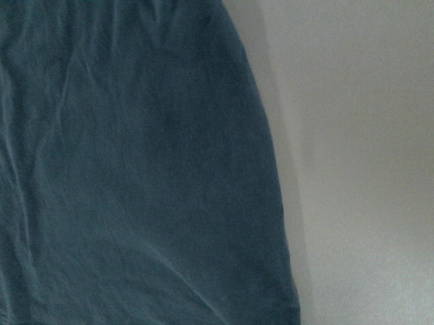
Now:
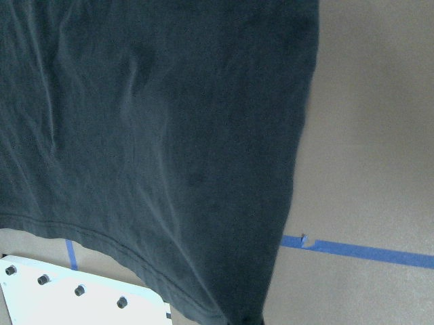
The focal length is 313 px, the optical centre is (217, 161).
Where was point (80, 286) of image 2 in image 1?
out of view
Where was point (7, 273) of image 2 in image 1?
out of view
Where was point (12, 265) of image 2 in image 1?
out of view
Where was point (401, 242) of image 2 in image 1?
out of view
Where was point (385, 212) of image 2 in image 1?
out of view
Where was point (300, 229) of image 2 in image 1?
out of view
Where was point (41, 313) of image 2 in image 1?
out of view
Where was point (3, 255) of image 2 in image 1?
out of view
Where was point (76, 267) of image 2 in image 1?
out of view
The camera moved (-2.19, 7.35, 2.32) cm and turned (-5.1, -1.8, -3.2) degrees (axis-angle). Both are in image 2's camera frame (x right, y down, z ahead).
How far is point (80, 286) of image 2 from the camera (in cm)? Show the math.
Match in image 1: out of view, so can't triangulate
Depth ≈ 35.0 cm
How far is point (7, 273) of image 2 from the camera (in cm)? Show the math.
Match in image 1: out of view, so can't triangulate
Depth ≈ 39.6 cm
